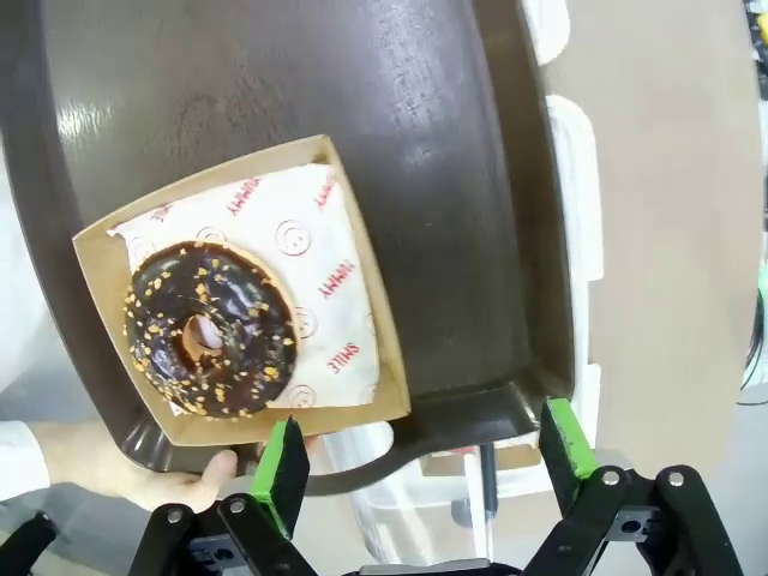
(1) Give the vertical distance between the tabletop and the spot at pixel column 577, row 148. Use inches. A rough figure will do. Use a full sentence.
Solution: The spot at pixel column 577, row 148 is 1 inch above the tabletop.
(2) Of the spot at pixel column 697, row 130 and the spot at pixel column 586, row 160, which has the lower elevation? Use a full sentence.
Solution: Of the spot at pixel column 697, row 130 and the spot at pixel column 586, row 160, the spot at pixel column 697, row 130 is lower.
